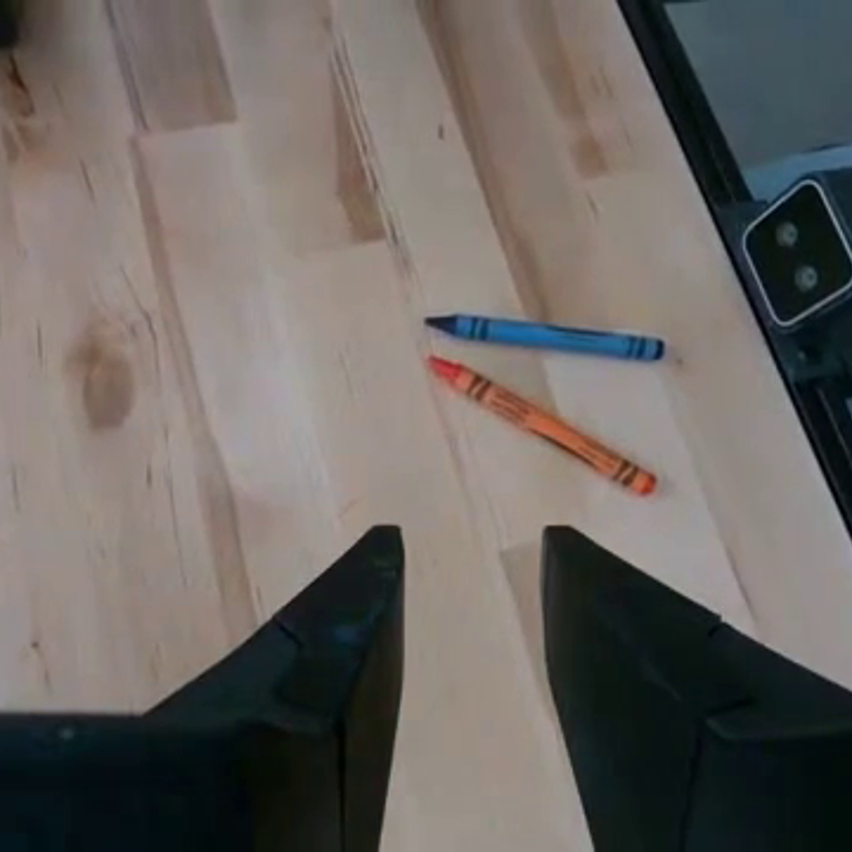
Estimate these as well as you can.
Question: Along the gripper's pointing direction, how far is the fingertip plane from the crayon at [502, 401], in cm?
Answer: 17.1 cm

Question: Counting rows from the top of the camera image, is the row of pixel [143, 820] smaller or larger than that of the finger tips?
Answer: larger

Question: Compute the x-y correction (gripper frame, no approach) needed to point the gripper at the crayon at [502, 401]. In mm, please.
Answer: right 23 mm, then down 30 mm

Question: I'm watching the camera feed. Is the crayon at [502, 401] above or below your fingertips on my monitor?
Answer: above

